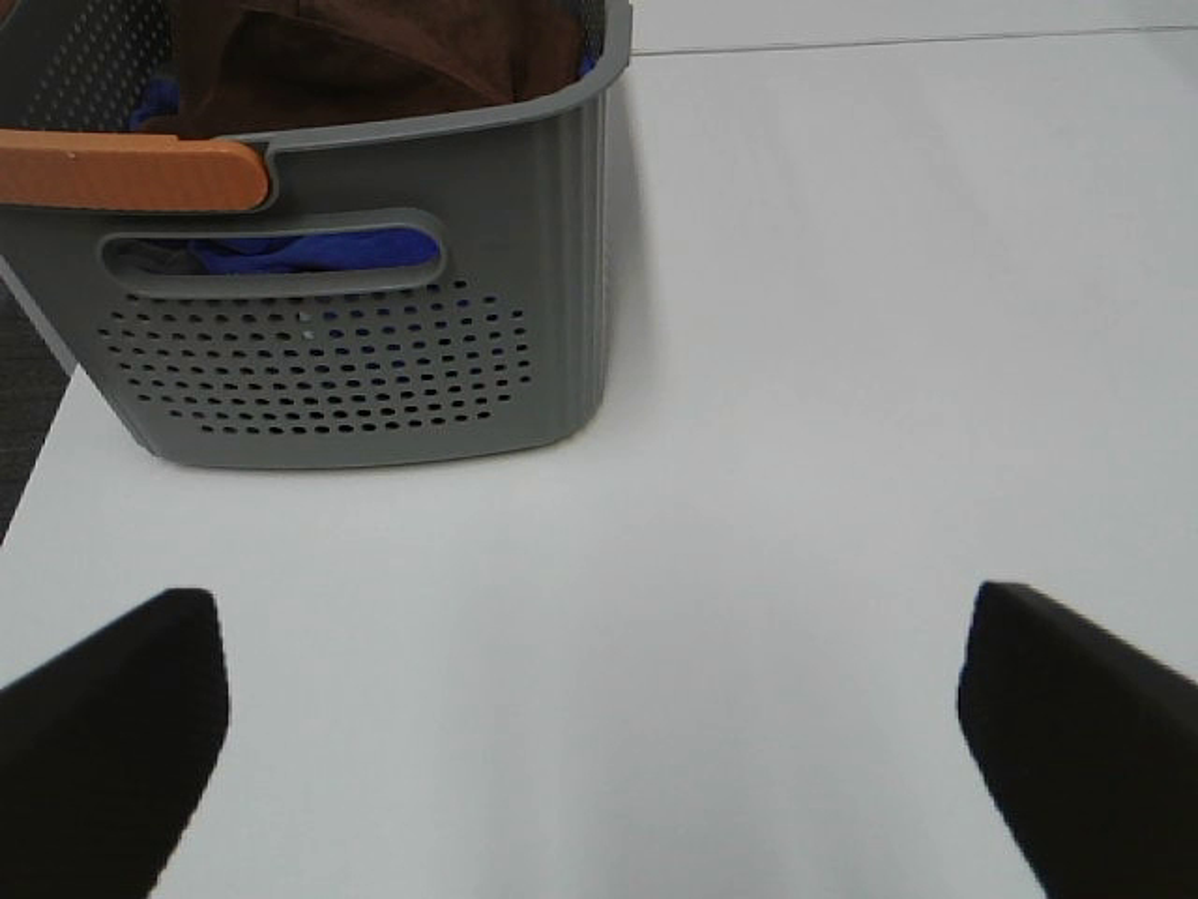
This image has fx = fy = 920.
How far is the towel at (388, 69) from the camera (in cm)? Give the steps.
Physical size ≈ 21.3 cm
Edge pixels: (176, 69), (579, 69)
Size in pixels = 579 − 176 = 403 px
Depth = focal length × physical size ÷ size in pixels = 920 × 21.3 ÷ 403 = 48.6 cm
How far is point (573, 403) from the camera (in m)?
0.433
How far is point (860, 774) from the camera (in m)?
0.347
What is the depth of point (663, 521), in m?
0.422
